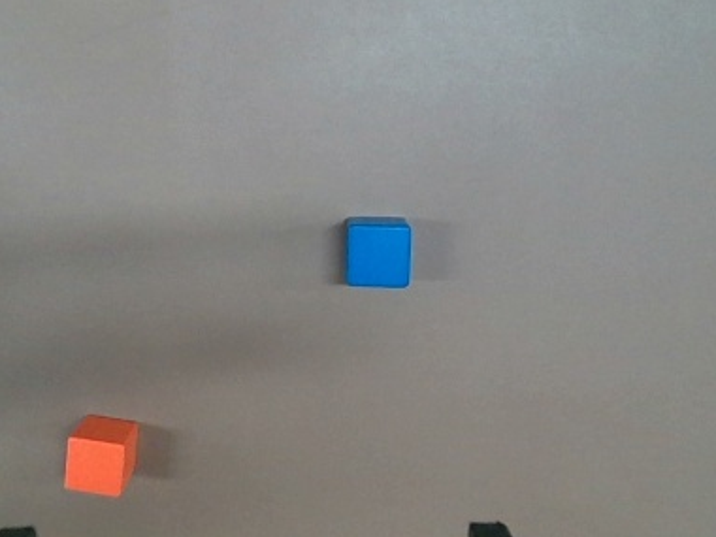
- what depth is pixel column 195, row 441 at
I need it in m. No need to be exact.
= 0.66
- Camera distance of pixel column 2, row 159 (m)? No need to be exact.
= 0.60
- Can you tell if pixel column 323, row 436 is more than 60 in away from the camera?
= No.
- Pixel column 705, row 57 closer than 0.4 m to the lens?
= No.
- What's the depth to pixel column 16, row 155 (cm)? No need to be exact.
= 60
